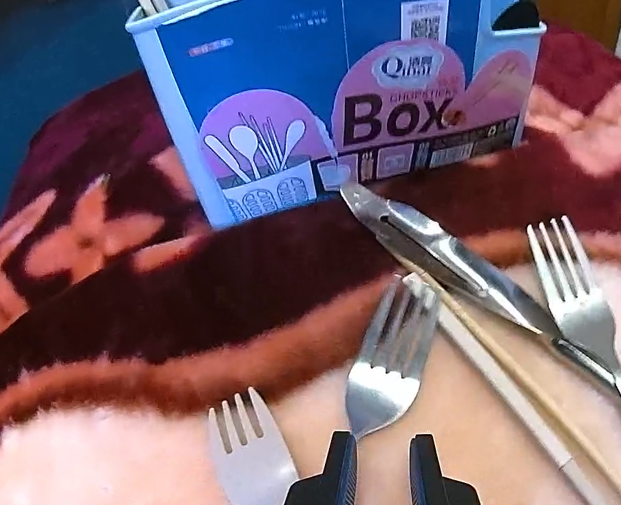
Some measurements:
### I'm trying to tell which is farther from the camera, the steel fork located at 388,366 or the utensil box located at 326,92.
The utensil box

### I'm trying to tell which is farther from the camera, the white plastic fork located at 252,456 or point 302,249.
Point 302,249

### I'm trying to tell which is farther from the camera, point 123,477 or point 80,295.
Point 80,295

### I'm trying to tell which is farther from the camera, point 617,189 or point 562,398.
Point 617,189

### Compute the depth of point 274,177 in camera coordinates.
Approx. 194 mm

### how far is it point 489,50 to the white plastic fork located at 252,456
Approx. 191 mm

